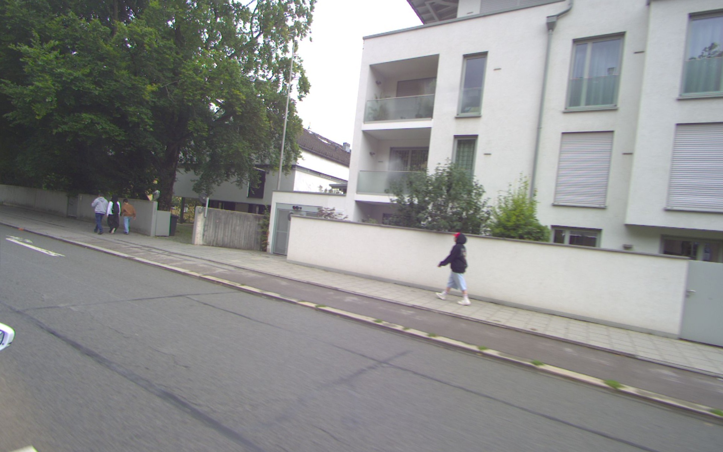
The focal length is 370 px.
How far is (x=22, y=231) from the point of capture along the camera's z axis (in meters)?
14.4

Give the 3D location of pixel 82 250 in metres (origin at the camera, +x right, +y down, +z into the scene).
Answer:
(-8.60, 0.42, 11.39)

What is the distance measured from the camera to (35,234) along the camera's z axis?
1397 cm

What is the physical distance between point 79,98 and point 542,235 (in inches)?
731

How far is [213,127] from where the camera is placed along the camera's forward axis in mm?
18923

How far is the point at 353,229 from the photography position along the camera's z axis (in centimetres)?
1164

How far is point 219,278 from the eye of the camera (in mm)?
9231

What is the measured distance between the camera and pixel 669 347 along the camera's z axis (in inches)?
267

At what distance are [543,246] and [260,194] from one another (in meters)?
24.2

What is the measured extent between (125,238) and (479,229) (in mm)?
13908

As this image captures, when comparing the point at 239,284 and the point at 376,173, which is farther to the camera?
the point at 376,173

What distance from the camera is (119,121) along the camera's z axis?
58.1 feet

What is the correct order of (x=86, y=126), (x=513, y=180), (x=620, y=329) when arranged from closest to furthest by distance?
1. (x=620, y=329)
2. (x=513, y=180)
3. (x=86, y=126)

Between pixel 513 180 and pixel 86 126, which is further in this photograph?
pixel 86 126

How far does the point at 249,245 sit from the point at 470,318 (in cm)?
1316

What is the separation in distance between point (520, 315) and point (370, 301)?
11.0 ft

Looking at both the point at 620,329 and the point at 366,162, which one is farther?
the point at 366,162

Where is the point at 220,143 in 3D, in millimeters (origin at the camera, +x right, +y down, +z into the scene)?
(-7041, -4381, 18286)

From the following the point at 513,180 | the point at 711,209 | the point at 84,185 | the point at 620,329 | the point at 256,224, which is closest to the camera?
the point at 620,329

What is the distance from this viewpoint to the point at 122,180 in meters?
18.8

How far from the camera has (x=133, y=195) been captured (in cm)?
1917

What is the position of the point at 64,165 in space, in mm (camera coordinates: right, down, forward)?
(-16270, -3670, 20219)

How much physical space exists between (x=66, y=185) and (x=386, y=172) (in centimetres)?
2823
